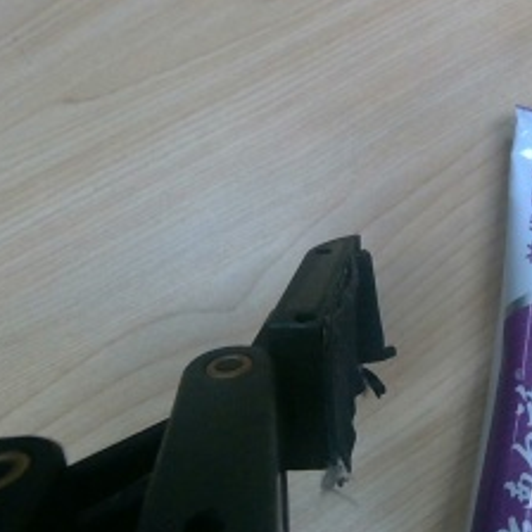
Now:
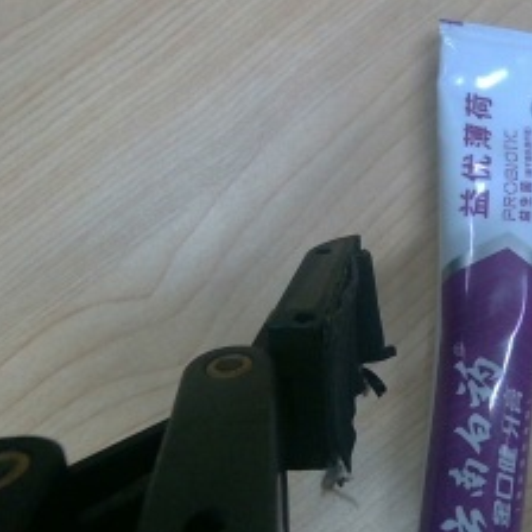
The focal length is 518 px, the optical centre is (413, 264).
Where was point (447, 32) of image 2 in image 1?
[521, 115]
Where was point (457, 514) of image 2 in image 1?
[509, 524]
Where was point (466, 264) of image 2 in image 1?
[529, 303]
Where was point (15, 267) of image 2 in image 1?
[115, 272]
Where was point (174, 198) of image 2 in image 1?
[269, 226]
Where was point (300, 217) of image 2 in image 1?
[378, 253]
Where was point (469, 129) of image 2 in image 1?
out of view
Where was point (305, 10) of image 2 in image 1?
[400, 86]
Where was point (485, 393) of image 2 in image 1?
out of view
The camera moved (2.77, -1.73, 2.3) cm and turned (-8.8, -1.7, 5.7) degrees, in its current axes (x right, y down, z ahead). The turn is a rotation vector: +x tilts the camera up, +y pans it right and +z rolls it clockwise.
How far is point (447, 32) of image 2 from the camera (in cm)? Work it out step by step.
Match in image 1: (521, 115)
Lens distortion: small
With the camera's turn undone = (521, 115) rotated by (8.8, 1.7, -5.7) degrees = (524, 11)
Shift in x = 524 − 447 = 77 px
Pixels from centre = 524 − 413 = 111 px
Depth = (focal length × move right − pixels from centre × move ahead) ÷ shift = (518 × 2.77 − 111 × 2.3) ÷ 77 = (1434.86 − 255.3) ÷ 77 = 1179.56 ÷ 77 = 15.3 cm
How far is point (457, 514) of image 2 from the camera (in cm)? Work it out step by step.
Match in image 1: (509, 524)
Lens distortion: small
With the camera's turn undone = (509, 524) rotated by (8.8, 1.7, -5.7) degrees = (539, 422)
Shift in y = 422 − 514 = -92 px
Pixels from centre = 422 − 264 = 158 px
Depth = (focal length × move down − pixels from centre × move ahead) ÷ shift = (518 × (-1.73) − 158 × 2.3) ÷ (-92) = (-896.14 − 363.4) ÷ (-92) = -1259.54 ÷ (-92) = 13.7 cm
